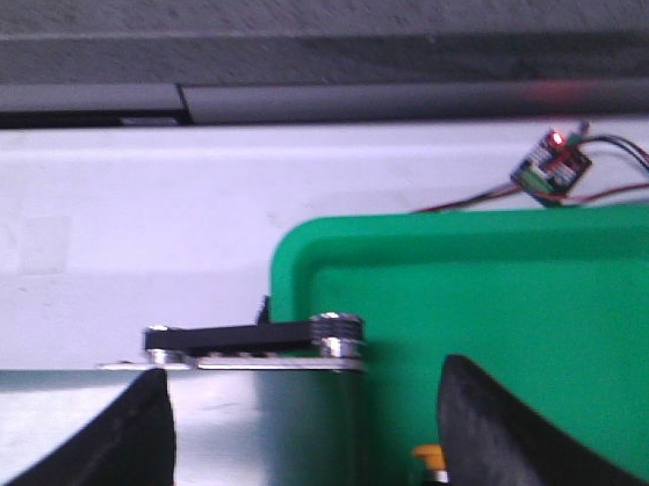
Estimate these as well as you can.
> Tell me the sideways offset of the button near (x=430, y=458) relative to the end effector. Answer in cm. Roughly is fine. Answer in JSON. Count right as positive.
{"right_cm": 7}
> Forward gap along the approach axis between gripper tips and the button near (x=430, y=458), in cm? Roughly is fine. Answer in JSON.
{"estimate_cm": 14}
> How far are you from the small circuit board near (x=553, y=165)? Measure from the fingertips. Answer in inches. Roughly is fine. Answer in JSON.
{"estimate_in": 13}
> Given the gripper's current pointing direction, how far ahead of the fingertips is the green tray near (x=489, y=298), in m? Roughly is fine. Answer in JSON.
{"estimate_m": 0.22}
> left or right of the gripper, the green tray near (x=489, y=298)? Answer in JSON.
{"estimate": "right"}
